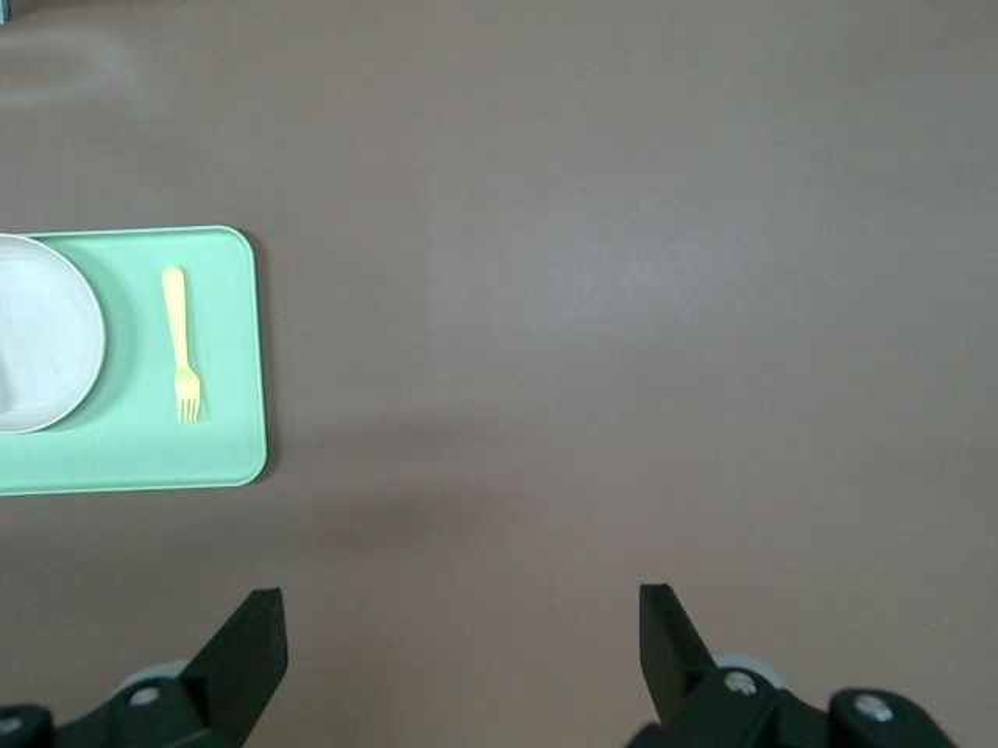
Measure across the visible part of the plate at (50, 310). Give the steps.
Physical span ≈ 17.2 cm
Edge pixels: (53, 251), (53, 423)
Span in the image = 423 − 251 = 172 px
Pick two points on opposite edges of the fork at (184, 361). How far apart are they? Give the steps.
Physical span ≈ 15.9 cm
Edge pixels: (173, 266), (191, 421)
Span in the image = √((191 − 173)² + (421 − 266)²) = 156 px
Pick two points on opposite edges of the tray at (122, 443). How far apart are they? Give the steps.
Physical span ≈ 26.5 cm
Edge pixels: (123, 231), (134, 488)
Span in the image = √((134 − 123)² + (488 − 231)²) = 257 px
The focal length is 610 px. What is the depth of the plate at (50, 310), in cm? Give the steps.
Distance = focal length × physical span / span in the image = 610 × 17.2 / 172 = 61.0 cm
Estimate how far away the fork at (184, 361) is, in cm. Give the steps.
Distance = focal length × physical span / span in the image = 610 × 15.9 / 156 = 62.2 cm
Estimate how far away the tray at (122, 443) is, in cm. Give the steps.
Distance = focal length × physical span / span in the image = 610 × 26.5 / 257 = 62.9 cm
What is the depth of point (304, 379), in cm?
61.9
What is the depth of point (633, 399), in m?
0.618
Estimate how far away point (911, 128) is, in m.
0.600
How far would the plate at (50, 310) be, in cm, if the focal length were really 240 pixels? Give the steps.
Distance = focal length × physical span / span in the image = 240 × 17.2 / 172 = 24.0 cm
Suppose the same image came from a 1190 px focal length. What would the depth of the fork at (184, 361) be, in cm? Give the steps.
Distance = focal length × physical span / span in the image = 1190 × 15.9 / 156 = 121.3 cm
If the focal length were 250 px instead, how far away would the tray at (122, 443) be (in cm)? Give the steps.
Distance = focal length × physical span / span in the image = 250 × 26.5 / 257 = 25.8 cm
